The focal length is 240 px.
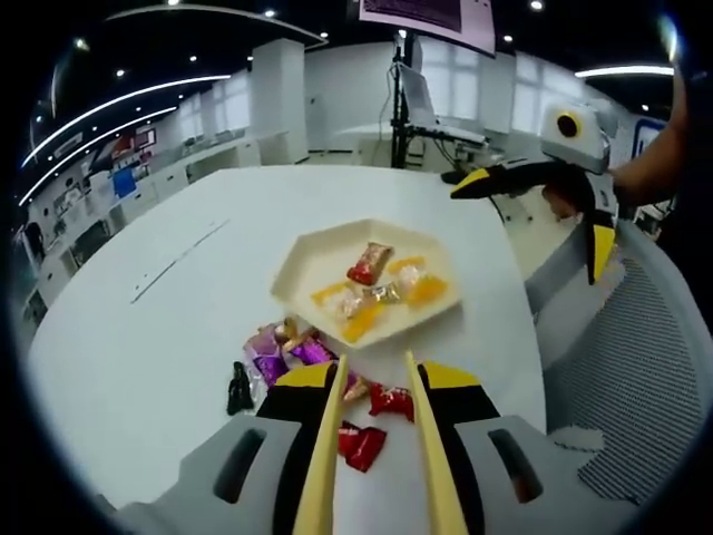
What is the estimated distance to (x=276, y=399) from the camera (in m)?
0.071

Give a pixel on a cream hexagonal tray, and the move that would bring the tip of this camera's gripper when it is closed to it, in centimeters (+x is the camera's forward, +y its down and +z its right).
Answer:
[295,268], offset (16.5, -4.5, -9.8)

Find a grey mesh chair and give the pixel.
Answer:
(635, 368)

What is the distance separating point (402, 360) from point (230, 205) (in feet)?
1.863

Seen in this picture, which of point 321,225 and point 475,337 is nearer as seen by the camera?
point 475,337

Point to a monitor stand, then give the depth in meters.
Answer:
(401, 106), 0.779 meters

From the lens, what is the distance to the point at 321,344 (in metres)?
0.199

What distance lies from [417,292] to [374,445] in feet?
0.522

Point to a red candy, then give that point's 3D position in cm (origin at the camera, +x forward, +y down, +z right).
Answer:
(390, 400), at (16.2, 10.7, 1.3)

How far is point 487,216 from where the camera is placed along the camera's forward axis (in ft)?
1.496

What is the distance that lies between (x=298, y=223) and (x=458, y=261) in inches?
11.50

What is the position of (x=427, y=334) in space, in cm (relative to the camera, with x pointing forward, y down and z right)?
(22.8, 7.2, 5.4)

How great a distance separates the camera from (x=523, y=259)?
162.6 centimetres

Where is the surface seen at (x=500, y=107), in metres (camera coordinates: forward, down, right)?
(3.162, -2.876, 2.325)

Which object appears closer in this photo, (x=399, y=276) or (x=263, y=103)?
(x=399, y=276)

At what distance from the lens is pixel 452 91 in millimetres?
3301

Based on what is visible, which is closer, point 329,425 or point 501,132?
point 329,425

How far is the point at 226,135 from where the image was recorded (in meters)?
3.365

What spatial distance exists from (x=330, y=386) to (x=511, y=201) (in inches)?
127.00

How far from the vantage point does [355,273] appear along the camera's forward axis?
0.280m

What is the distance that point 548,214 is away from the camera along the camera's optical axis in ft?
7.799
